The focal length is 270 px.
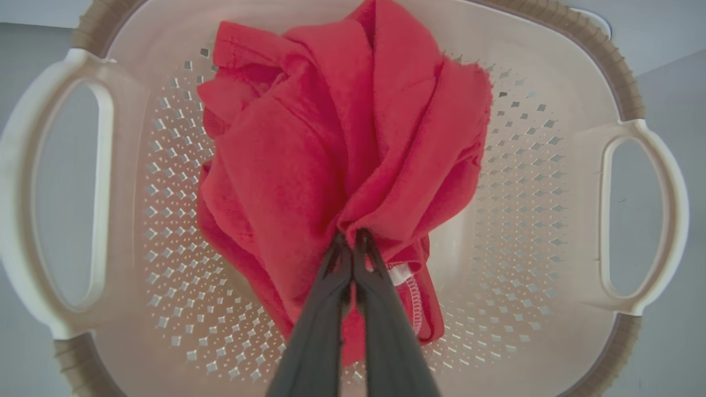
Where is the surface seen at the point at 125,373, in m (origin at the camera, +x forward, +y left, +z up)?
(0.134, 0.120, -0.096)

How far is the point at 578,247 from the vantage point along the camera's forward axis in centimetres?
15.6

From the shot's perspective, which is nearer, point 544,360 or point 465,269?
point 544,360

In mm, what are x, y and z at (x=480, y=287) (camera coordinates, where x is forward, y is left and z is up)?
(207, -98, -74)

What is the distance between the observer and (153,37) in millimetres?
134

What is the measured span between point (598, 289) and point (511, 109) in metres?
0.118

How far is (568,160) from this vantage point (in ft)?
0.521

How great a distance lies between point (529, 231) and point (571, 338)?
6.7 centimetres

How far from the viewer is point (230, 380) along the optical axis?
15.9 centimetres

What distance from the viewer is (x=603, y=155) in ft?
0.461

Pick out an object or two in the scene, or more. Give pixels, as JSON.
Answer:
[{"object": "basket", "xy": [624, 82]}, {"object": "clothes", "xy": [330, 138]}]

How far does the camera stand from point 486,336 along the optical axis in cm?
18.3

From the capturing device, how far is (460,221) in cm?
23.7

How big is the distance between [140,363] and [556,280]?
0.819 feet

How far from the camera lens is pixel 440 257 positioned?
0.247 meters

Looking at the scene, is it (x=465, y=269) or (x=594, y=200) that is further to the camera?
(x=465, y=269)

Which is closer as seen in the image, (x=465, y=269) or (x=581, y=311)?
(x=581, y=311)

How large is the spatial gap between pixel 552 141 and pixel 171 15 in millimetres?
226
